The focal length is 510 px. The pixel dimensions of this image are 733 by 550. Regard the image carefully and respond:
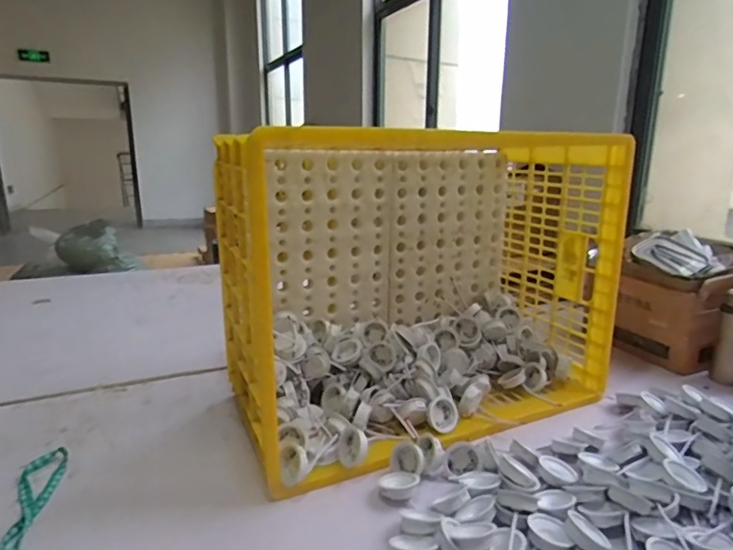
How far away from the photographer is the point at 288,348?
1.098 meters

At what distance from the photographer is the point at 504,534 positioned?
75.7 cm

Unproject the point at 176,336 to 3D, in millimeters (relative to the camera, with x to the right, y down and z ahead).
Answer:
(-679, 222, 1855)

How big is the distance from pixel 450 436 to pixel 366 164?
2.108 feet

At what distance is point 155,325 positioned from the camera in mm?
1827

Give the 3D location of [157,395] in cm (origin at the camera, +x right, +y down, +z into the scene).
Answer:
(-50.0, 28.9, 124.6)

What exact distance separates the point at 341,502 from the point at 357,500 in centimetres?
2.8

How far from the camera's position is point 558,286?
4.284 ft

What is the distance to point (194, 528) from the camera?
0.817 metres

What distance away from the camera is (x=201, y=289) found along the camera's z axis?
1994 millimetres

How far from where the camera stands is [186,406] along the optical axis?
3.876ft

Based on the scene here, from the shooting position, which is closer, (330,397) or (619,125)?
(330,397)

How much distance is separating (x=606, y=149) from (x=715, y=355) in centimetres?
67.5

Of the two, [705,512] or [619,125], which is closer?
[705,512]

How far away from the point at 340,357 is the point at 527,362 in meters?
0.468

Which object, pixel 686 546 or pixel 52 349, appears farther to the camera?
pixel 52 349

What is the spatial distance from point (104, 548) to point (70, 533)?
75 millimetres

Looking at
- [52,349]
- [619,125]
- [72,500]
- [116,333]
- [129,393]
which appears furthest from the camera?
[619,125]

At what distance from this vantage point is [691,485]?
0.833 metres

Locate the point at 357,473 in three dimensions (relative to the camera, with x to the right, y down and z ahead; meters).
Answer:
(-0.015, 0.371, 0.952)

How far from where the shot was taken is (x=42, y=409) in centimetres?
121.3

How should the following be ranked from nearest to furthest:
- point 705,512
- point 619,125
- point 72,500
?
point 705,512
point 72,500
point 619,125

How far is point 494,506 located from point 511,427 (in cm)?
29.4
